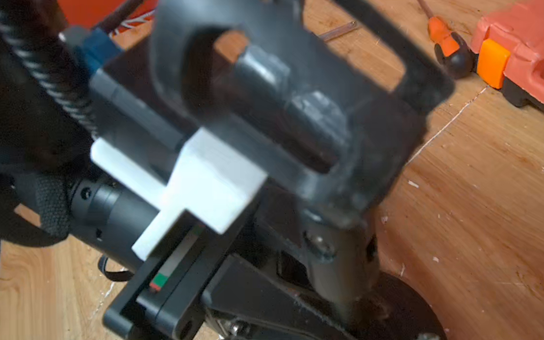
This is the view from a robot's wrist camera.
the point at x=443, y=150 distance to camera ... 11.5 in
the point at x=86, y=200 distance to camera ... 6.9 in
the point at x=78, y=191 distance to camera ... 7.0 in
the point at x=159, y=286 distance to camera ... 5.5 in
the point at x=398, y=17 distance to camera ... 18.1 in
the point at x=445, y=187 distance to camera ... 10.5 in
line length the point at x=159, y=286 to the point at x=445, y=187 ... 9.2 in
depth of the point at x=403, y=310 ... 8.0 in
